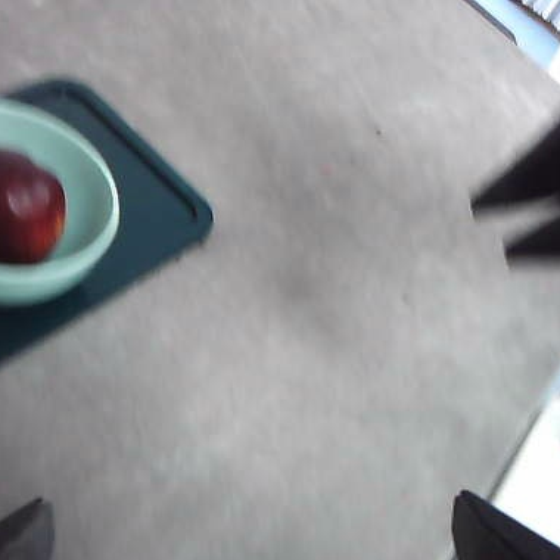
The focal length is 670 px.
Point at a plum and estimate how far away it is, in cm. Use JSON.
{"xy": [8, 205], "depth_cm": 35.1}
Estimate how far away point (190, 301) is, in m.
0.435
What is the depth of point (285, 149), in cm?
55.8
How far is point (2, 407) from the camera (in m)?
0.350
